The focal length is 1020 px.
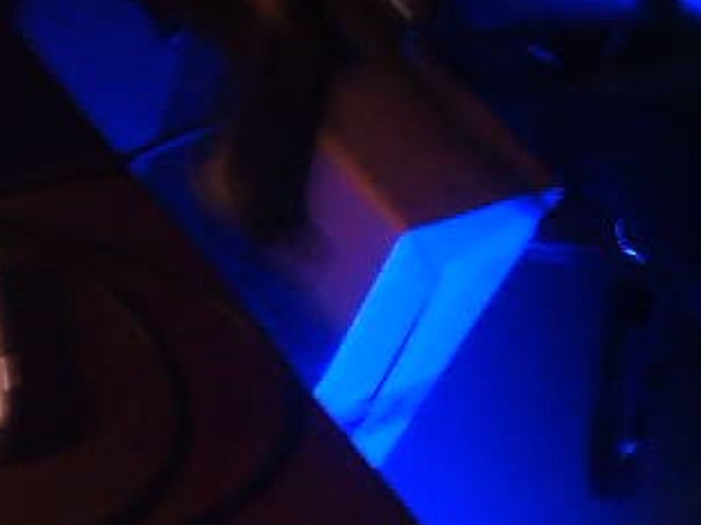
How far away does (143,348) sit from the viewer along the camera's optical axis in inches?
16.26

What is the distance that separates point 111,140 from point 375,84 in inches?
5.24

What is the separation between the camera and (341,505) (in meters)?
0.397

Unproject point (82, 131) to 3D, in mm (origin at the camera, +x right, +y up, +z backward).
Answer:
(-118, 59, -479)

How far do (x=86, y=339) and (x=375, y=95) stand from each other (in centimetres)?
19.6

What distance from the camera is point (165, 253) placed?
0.448 metres

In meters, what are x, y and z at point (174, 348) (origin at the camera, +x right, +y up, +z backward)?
(-0.067, -0.033, -0.418)

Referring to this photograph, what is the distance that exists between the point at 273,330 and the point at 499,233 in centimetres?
13.6

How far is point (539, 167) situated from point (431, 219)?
87 millimetres

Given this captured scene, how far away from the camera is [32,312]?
40.7cm

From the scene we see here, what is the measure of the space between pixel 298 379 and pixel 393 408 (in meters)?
0.227

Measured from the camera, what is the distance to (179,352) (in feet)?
1.369

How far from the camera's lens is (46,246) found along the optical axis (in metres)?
0.428

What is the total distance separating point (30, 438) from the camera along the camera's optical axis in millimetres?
375

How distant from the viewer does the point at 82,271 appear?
16.81 inches

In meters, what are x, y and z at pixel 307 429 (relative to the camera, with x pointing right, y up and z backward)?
(-0.016, -0.065, -0.415)

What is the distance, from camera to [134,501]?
37.2cm

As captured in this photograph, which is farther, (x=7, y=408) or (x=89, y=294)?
(x=89, y=294)

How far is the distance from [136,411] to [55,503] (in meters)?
0.045
